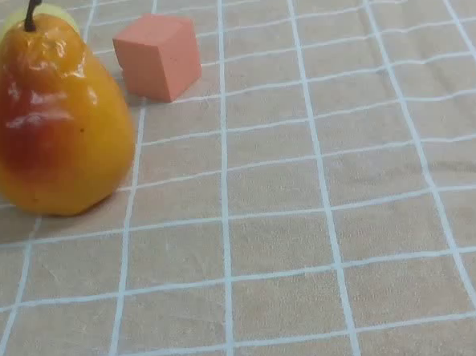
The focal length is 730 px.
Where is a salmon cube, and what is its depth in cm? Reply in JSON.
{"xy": [158, 57], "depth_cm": 40.6}
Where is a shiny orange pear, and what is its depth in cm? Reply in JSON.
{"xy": [52, 127], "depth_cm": 31.9}
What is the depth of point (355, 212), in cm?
32.7
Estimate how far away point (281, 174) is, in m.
0.358
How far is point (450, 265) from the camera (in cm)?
29.2
